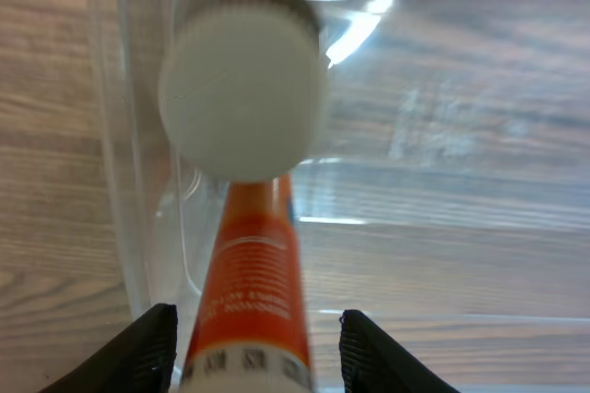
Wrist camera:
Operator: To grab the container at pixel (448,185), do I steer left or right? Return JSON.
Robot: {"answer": "right"}
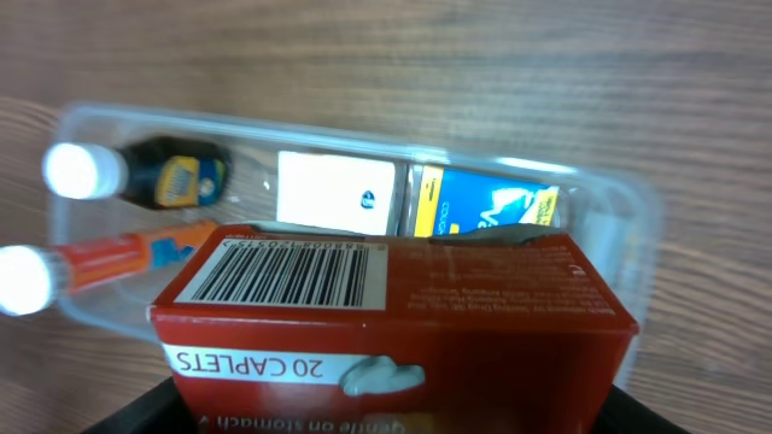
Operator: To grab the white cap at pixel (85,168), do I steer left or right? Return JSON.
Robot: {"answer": "left"}
